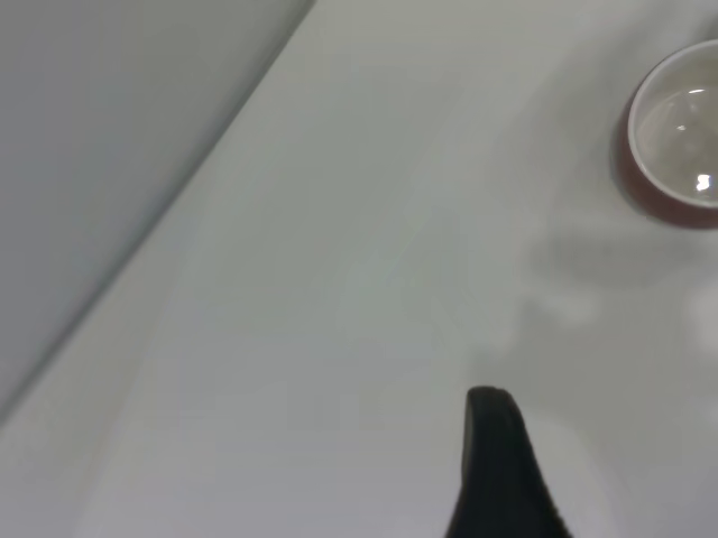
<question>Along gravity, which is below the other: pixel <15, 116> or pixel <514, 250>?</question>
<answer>pixel <514, 250></answer>
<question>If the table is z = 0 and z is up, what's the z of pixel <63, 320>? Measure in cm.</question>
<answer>about 2.2 cm</answer>
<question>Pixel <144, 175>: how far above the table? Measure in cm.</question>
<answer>about 4.2 cm</answer>
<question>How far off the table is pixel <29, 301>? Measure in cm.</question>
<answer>about 7.0 cm</answer>
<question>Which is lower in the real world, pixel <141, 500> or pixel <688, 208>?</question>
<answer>pixel <141, 500></answer>
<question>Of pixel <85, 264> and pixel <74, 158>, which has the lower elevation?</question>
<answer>pixel <85, 264></answer>
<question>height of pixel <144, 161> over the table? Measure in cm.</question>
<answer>about 5.1 cm</answer>
